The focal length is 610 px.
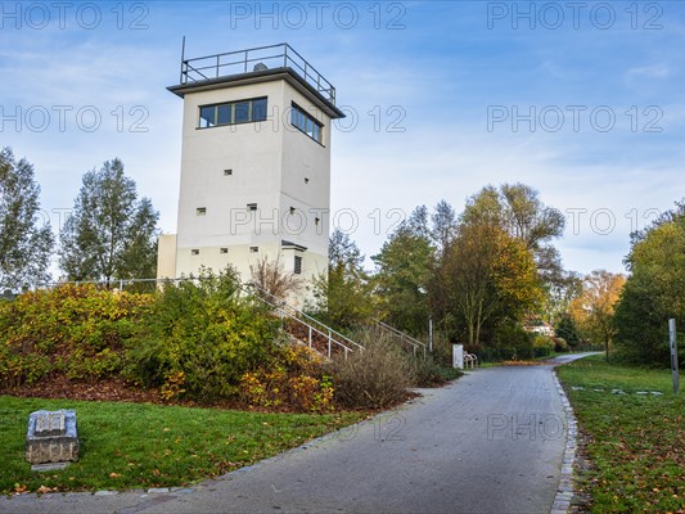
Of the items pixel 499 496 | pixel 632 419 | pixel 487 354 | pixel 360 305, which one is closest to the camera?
pixel 499 496

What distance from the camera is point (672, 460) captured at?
27.3ft

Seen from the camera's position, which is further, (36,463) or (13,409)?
(13,409)

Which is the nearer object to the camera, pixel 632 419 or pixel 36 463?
pixel 36 463

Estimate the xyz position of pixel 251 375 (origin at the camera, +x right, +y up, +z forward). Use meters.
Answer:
(-1.96, -2.56, 13.13)

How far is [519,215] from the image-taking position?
50400mm

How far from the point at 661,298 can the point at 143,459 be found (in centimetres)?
3523

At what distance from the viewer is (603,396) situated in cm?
1713

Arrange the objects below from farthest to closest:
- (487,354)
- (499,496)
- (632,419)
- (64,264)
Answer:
(64,264), (487,354), (632,419), (499,496)

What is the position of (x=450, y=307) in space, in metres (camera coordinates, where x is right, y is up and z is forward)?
(7.01, -3.29, 39.26)

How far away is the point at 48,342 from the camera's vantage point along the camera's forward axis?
51.6ft

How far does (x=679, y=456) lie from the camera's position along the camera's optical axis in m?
8.61

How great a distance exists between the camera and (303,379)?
43.0 ft

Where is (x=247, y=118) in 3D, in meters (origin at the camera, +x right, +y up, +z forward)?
(-4.35, 6.33, 27.92)

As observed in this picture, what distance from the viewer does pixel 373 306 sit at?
80.7 ft

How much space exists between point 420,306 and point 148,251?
21.0 meters

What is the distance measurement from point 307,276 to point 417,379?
34.1ft

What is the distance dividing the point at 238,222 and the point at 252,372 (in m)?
14.5

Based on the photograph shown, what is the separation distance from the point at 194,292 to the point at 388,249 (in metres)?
36.2

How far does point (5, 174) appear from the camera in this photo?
124 ft

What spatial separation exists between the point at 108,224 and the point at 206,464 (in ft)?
133

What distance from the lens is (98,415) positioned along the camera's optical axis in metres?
10.5
